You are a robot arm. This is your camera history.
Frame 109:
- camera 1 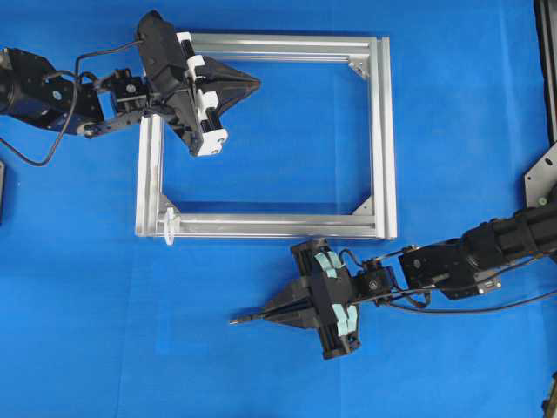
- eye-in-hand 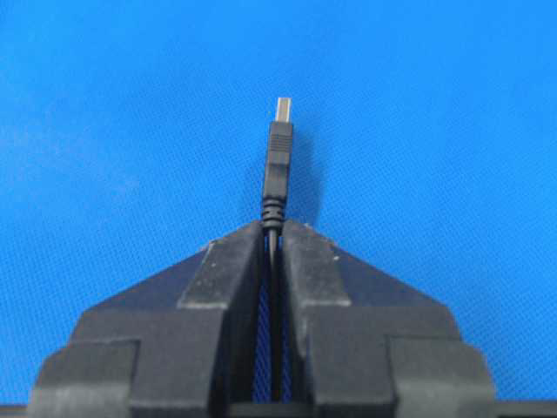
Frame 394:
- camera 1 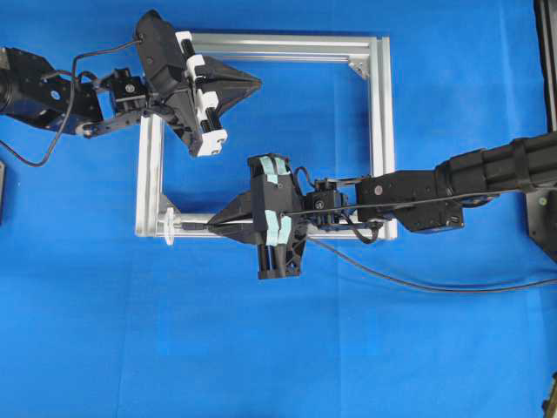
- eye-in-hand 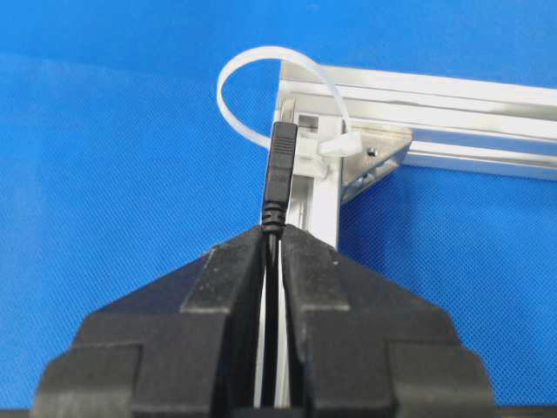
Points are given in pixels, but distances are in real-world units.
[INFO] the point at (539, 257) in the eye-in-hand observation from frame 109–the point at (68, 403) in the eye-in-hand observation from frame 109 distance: 0.138 m
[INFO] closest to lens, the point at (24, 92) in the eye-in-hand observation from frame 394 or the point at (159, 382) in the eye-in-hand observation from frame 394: the point at (159, 382) in the eye-in-hand observation from frame 394
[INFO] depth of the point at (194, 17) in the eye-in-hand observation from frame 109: 0.213 m
